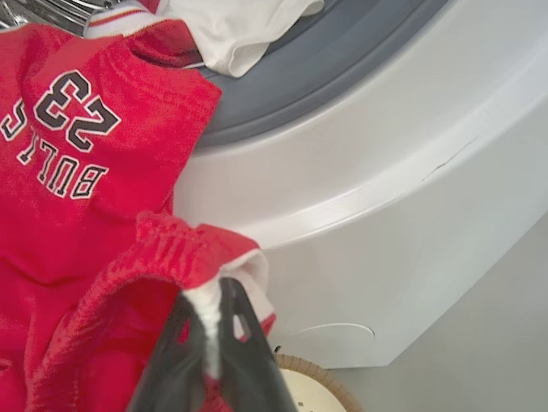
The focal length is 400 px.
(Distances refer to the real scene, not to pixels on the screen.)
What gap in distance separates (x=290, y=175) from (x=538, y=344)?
55.6 centimetres

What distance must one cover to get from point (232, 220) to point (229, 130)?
70 millimetres

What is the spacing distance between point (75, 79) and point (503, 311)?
0.674m

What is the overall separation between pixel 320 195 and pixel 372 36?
0.101m

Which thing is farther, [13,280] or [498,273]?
[498,273]

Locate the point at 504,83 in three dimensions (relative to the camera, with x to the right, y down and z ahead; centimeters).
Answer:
(12.5, -6.6, 23.5)

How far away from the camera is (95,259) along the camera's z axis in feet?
0.645

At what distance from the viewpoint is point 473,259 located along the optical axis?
34.1 cm

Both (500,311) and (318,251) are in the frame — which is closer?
(318,251)

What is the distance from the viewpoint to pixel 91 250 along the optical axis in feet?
0.645

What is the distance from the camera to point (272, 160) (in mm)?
252

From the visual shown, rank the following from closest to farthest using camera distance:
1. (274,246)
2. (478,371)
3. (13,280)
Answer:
1. (13,280)
2. (274,246)
3. (478,371)

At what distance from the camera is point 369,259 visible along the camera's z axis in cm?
31.1

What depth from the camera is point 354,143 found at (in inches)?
10.01

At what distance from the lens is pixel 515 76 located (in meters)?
0.233

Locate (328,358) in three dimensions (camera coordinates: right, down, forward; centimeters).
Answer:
(6.2, 17.4, 44.3)

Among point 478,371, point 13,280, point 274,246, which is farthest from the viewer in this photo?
point 478,371

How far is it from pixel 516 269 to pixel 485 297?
0.112 metres

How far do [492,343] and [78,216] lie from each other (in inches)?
23.69

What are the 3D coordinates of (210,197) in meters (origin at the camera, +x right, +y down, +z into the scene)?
(-0.042, -0.005, 0.261)

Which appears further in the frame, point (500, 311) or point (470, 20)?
point (500, 311)

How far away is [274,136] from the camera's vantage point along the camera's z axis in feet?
0.794

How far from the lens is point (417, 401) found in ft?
1.599
